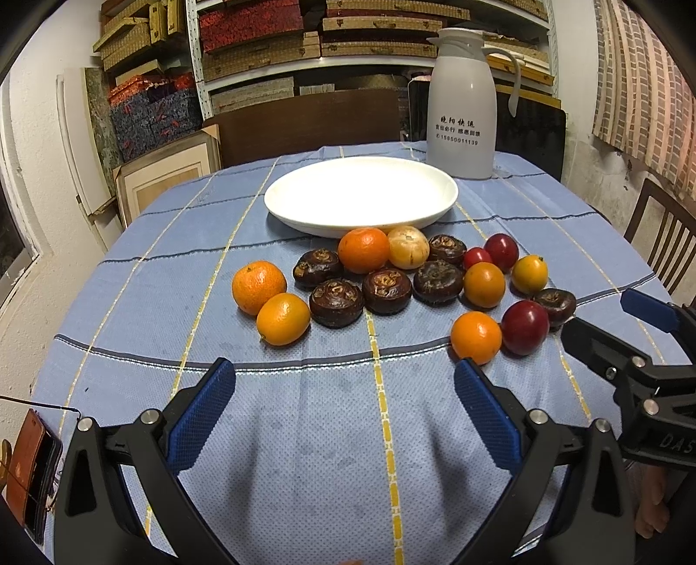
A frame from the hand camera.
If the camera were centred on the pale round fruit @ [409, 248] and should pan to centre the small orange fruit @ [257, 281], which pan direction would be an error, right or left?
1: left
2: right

2

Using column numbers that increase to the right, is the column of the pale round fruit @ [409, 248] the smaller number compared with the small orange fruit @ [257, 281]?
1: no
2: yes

1

